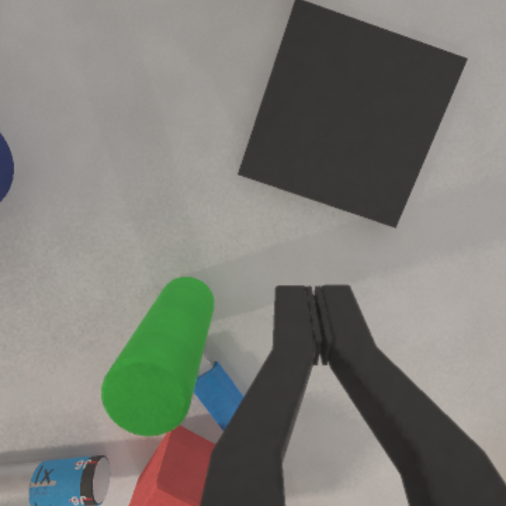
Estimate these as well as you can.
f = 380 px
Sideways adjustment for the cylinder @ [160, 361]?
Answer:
Left: 40mm
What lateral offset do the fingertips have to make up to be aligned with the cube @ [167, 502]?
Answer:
Left: 46mm
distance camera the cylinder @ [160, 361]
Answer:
92mm
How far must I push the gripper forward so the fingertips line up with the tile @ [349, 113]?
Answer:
58mm
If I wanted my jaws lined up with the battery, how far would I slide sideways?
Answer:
Left: 109mm
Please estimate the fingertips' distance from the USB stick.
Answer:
68mm
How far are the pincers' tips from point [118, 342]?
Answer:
91mm
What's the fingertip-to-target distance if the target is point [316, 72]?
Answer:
79mm
